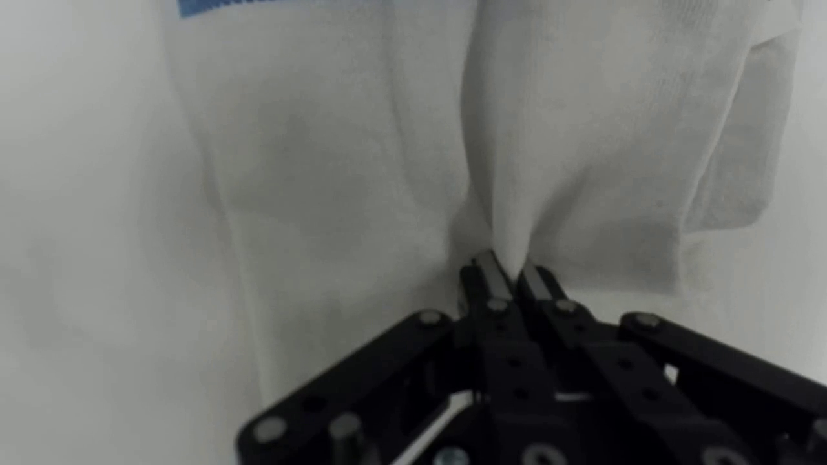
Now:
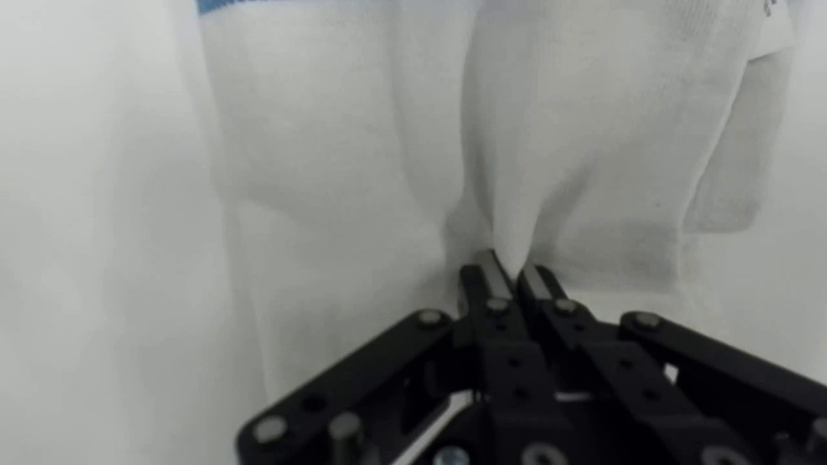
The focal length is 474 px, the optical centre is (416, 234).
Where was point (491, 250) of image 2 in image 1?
moved
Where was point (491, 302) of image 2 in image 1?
on the gripper
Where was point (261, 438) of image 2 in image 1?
on the gripper
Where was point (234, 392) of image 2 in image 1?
out of view
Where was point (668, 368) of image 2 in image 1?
on the gripper
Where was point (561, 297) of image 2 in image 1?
on the gripper
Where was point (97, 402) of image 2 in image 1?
out of view
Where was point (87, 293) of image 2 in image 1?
out of view
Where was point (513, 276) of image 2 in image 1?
moved
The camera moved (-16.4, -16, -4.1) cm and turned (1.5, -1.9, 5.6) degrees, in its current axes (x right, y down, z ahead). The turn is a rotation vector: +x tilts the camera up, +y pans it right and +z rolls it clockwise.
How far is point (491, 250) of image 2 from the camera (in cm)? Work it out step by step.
In image 1: it moved, so can't triangulate
Estimated depth ≈ 17.1 cm
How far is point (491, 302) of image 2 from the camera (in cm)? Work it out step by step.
In image 1: it moves with the camera, so can't triangulate
Estimated depth ≈ 13.2 cm
